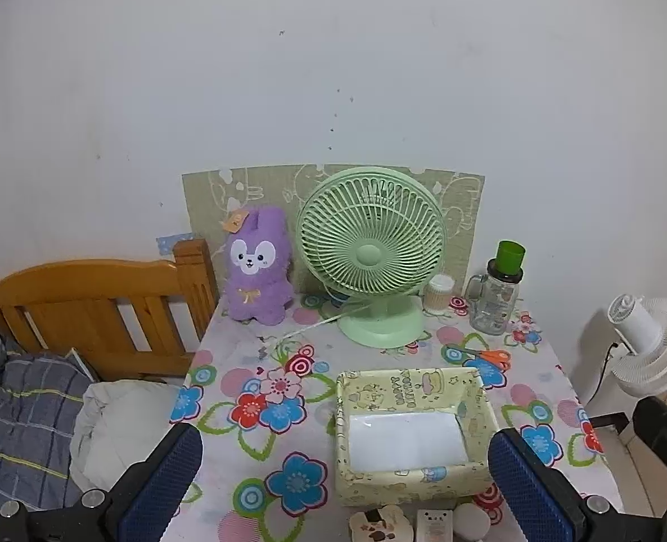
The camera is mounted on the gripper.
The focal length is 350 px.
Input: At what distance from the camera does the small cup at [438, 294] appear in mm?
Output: 674mm
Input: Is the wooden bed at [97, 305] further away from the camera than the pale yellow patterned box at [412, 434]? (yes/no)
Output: yes
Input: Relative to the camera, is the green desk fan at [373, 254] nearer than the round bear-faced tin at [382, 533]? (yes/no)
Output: no
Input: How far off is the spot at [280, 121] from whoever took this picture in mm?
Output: 587mm
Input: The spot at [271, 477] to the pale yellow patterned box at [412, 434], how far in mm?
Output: 208mm
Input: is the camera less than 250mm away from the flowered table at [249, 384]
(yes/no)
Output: no
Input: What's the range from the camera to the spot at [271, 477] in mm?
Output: 396mm
